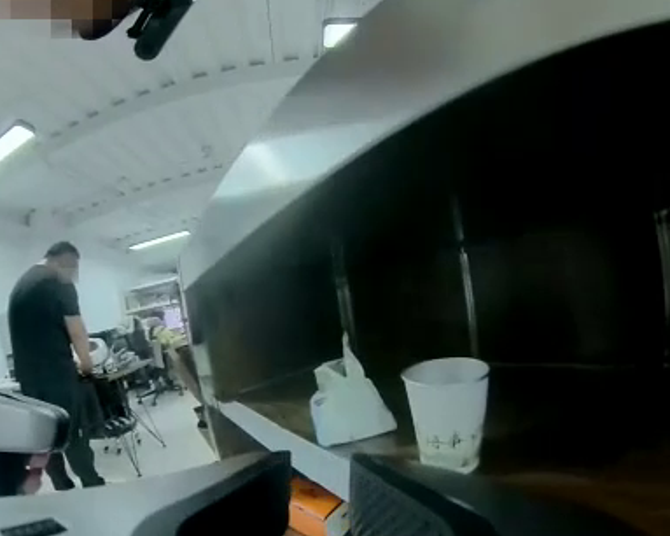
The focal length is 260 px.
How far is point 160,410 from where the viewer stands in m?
2.269

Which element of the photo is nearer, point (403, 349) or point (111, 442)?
point (403, 349)

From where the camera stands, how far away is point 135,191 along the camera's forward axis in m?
2.928

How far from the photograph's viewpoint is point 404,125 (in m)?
0.109

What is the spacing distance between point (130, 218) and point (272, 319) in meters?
4.009

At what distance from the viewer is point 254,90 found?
6.557ft

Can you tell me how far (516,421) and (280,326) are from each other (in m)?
0.503

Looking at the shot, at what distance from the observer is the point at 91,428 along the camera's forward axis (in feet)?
4.749

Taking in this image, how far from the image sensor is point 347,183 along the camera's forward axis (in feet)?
0.533

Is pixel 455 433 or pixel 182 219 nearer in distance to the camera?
pixel 455 433

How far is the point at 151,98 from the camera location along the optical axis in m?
1.717

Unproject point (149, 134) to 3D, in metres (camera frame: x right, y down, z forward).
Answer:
(-1.694, -1.323, 2.104)

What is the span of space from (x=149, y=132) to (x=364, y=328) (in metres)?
2.690

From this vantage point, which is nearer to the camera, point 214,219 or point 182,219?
point 214,219

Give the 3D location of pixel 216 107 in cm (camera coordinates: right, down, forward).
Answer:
(-101.5, -144.3, 210.2)

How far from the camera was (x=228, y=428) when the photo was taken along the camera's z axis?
0.426m

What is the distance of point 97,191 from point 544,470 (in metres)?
4.086

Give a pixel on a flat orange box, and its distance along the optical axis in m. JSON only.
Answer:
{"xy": [317, 512], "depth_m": 0.331}
